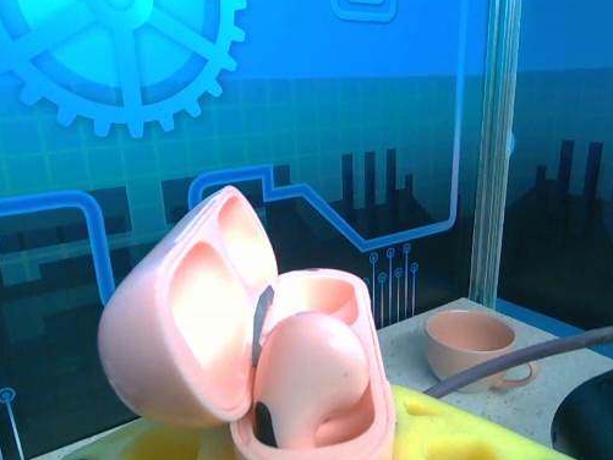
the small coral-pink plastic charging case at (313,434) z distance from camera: 58 mm.
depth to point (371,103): 702 mm.
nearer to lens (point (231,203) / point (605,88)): Point (231,203).
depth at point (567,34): 721 mm.
